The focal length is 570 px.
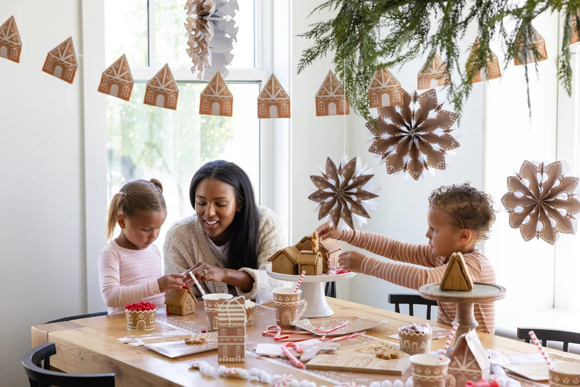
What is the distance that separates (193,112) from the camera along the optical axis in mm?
3098

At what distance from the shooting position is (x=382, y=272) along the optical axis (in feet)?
6.00

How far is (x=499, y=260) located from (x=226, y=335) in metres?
1.68

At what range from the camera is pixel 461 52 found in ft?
8.87

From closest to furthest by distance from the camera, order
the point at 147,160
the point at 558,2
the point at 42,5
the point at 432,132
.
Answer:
the point at 558,2
the point at 432,132
the point at 42,5
the point at 147,160

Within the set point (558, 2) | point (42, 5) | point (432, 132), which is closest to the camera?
point (558, 2)

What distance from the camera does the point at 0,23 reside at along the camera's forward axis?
2.26 metres

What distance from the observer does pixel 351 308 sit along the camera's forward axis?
2.05 meters

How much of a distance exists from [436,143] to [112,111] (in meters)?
1.86

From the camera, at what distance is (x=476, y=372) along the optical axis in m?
1.25

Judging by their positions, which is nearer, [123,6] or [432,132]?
[432,132]

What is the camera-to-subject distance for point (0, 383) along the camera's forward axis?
93.7 inches

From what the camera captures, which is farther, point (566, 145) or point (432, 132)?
point (566, 145)

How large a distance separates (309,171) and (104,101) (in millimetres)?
1169

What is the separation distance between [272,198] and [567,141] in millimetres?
1569

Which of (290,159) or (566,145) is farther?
(290,159)

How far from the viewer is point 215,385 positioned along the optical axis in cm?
128

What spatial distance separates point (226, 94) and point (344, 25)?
25.0 inches

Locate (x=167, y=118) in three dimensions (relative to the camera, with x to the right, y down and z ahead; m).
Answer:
(-0.64, -0.40, 3.02)

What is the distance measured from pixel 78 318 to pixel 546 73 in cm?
237

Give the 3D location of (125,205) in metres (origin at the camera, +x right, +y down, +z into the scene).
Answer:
(-0.64, 0.05, 2.24)

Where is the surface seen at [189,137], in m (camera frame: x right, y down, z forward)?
(-0.54, -0.30, 3.11)

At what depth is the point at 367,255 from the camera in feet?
10.6
